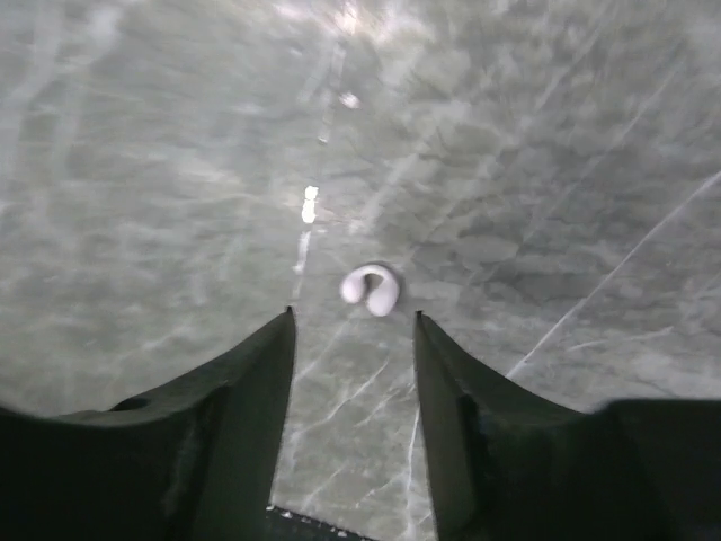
### Pixel (103, 338) is how far from the camera?
About 27.0 centimeters.

### depth check: pixel (490, 399) beyond pixel (76, 328)?
Nope.

### please estimate depth for pixel (219, 405)
About 7.6 centimeters.

### For my depth test, please say which of pixel (393, 281) and pixel (216, 424) is the farther object.
Pixel (393, 281).

### Distance from pixel (216, 424) to pixel (103, 338)?
About 24.1 centimeters.

### What's the camera depth reading for pixel (233, 20)?
About 19.2 centimeters.

### Quick check: how far is pixel (393, 281) from pixel (490, 399)?
About 14.3 centimeters.

### Length of the straight line joining pixel (233, 20) and pixel (76, 328)?
About 20.6 centimeters.

